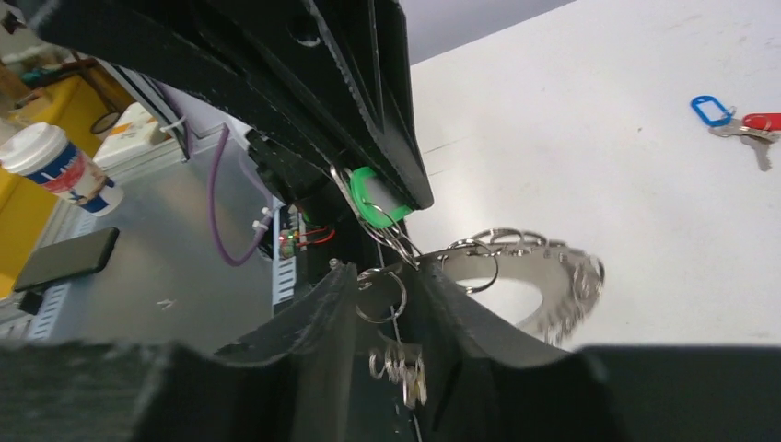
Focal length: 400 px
Turned upside down, would this picture show the blue key located at (714,109) on the gripper's right?
no
Suppose the blue key located at (714,109) gets flicked horizontally so it crosses the whole picture before leaving. Does it go left or right?
left
